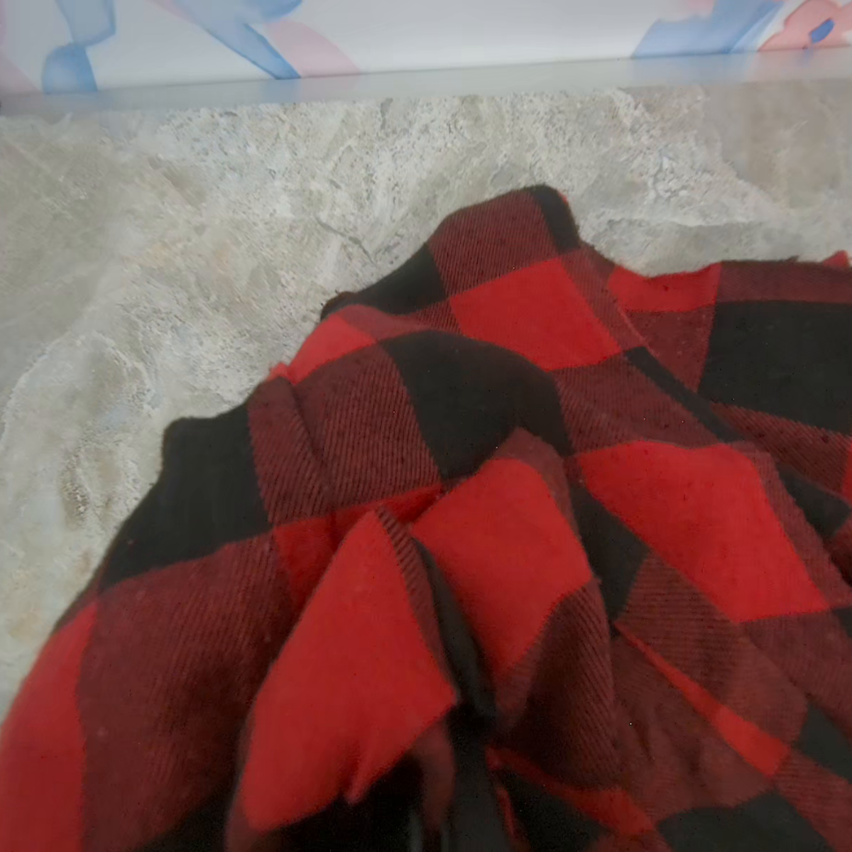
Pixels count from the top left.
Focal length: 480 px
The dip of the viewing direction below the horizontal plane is 77 deg.
